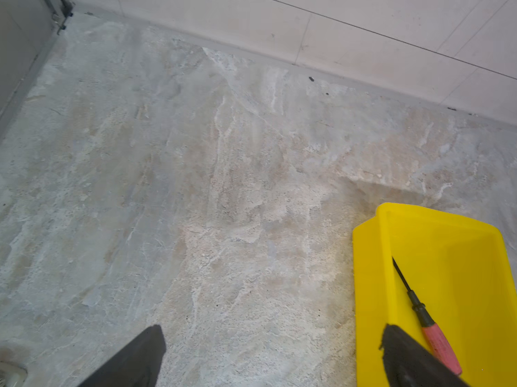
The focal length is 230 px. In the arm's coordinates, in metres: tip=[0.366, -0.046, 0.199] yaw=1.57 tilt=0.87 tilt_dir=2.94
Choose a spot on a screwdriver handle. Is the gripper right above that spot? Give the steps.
Screwdriver handle: pixel (439, 343)
Spot straight below the gripper: (235, 314)
Error right in the image ≈ 0.258 m
Error up in the image ≈ -0.036 m
Image right, in the arm's axes = (cos(yaw), sin(yaw)) = (cos(1.57), sin(1.57)) = (0.001, 1.000)
Image up, in the arm's axes = (-sin(yaw), cos(yaw)) = (-1.000, 0.001)
Move = error right × image right + error up × image up = 0.258 × (0.001, 1.000) + (-0.036) × (-1.000, 0.001) = (0.036, 0.258) m
Target = tip + move = (0.366, -0.046) + (0.036, 0.258) = (0.402, 0.212) m
Distance to move = √(0.036² + 0.258²) = 0.260 m
Lined up (within 0.02 m)? 0.260 ≥ 0.02, so no
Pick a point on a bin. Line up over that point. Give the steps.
Bin: pixel (454, 243)
Spot straight below the gripper: (235, 314)
Error right in the image ≈ 0.314 m
Error up in the image ≈ 0.084 m
Image right, in the arm's axes = (cos(yaw), sin(yaw)) = (cos(1.57), sin(1.57)) = (0.001, 1.000)
Image up, in the arm's axes = (-sin(yaw), cos(yaw)) = (-1.000, 0.001)
Move = error right × image right + error up × image up = 0.314 × (0.001, 1.000) + 0.084 × (-1.000, 0.001) = (-0.084, 0.314) m
Target = tip + move = (0.366, -0.046) + (-0.084, 0.314) = (0.282, 0.268) m
Distance to move = √((-0.084)² + 0.314²) = 0.325 m
Lined up before the move (within 0.02 m)? 0.325 ≥ 0.02, so no
